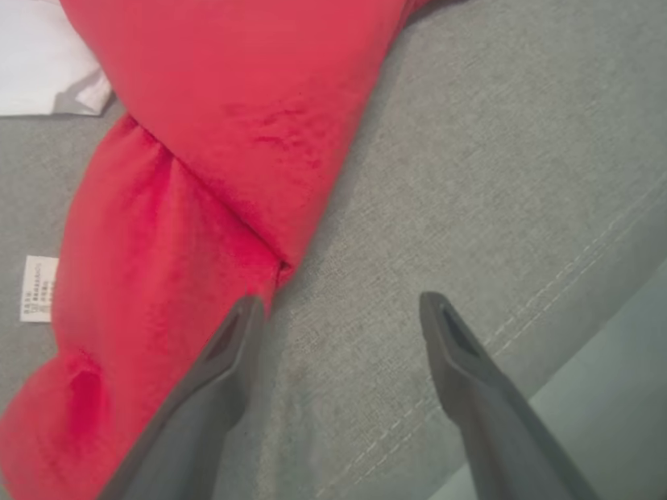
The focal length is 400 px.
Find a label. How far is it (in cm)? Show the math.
Pixel: (42, 265)
Edge pixels: (33, 321), (41, 257)
Size in the image = sqrt((41 - 33)**2 + (321 - 257)**2) = 64 px
Actual size ~ 2.5 cm
Depth = focal length * actual size / size in the image = 400 * 2.5 / 64 = 15.6 cm
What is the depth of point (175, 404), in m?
0.072
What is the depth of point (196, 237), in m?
0.127
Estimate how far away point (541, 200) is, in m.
0.176
